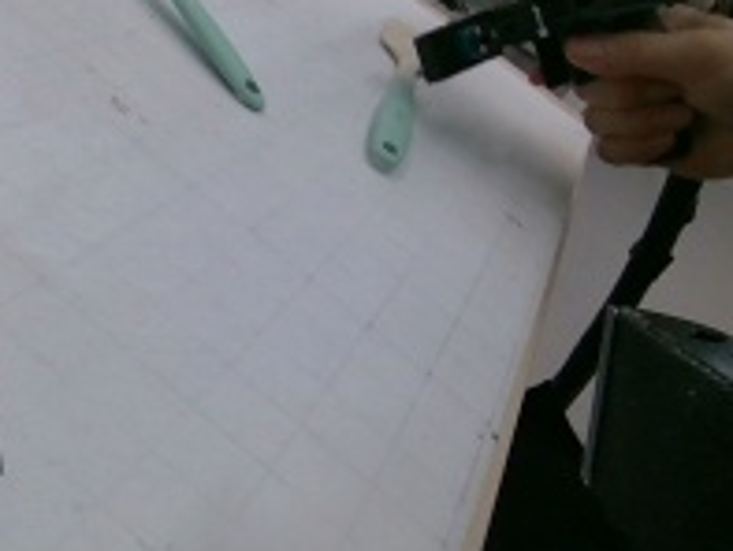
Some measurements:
- Compared with point [392, 135], is point [452, 348] closer to the camera? (yes/no)
- Yes.
- Compared with point [61, 57], is point [615, 366] closer to the camera? (yes/no)
- Yes.
- Compared with point [139, 389], is point [221, 117] closer to the camera? (yes/no)
- No.
- what depth is point [381, 295] at
- 0.281 m.
- Next, the distance between point [381, 295] and point [392, 135].
- 0.125 m.
- what is distance between point [221, 117] and point [139, 389]
- 0.152 m.
- Could you tell me how far apart point [615, 366] and point [452, 348] really are?
- 0.180 m.
